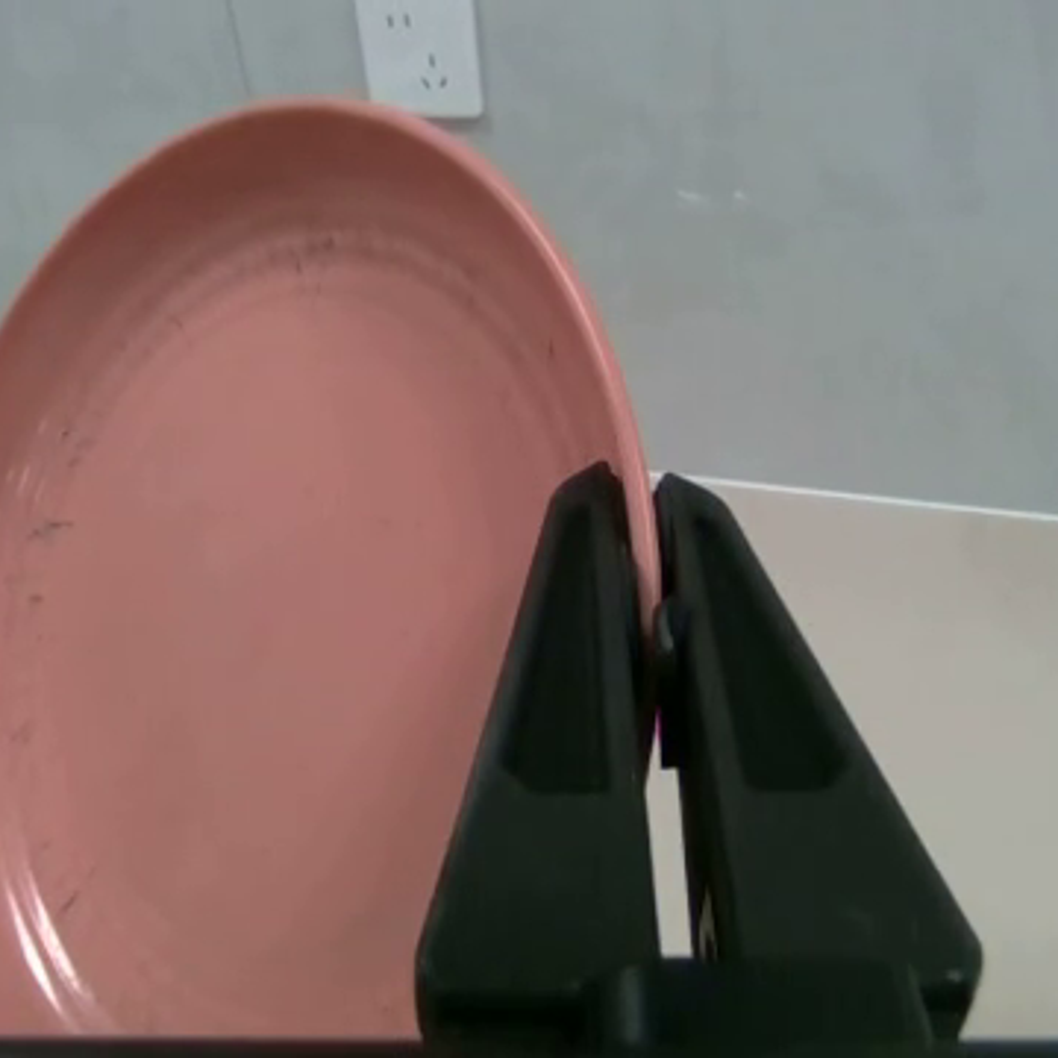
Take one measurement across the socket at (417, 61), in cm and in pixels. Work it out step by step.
Real span ≈ 7.4 cm
Endpoints: (362, 61), (480, 61)
Apparent span = 480 - 362 = 118 px
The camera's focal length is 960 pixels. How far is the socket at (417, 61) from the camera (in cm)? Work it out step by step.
Depth = focal length · real span / apparent span = 960 · 7.4 / 118 = 60.2 cm
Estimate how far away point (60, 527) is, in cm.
19.5
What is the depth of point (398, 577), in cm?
15.9
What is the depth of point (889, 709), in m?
0.496
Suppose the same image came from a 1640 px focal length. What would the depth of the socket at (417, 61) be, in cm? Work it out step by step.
Depth = focal length · real span / apparent span = 1640 · 7.4 / 118 = 102.8 cm
